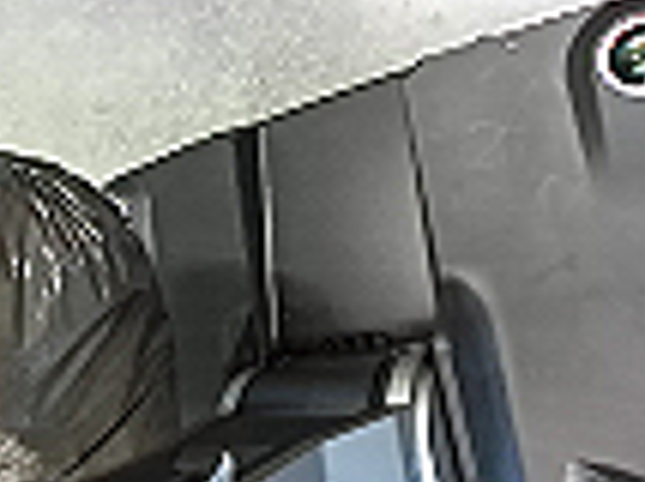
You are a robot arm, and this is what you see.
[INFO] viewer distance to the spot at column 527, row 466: 40.3 cm.
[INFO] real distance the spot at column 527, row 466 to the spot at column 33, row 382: 33.7 cm.
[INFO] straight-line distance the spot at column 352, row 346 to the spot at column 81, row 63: 80.9 cm.
